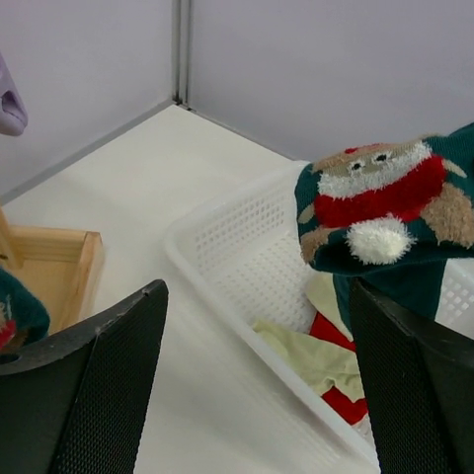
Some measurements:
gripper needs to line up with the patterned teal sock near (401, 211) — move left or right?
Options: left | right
right
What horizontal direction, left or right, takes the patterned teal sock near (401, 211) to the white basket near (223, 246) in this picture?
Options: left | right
left
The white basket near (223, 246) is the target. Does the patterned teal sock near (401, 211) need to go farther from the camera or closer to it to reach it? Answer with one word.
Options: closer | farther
farther
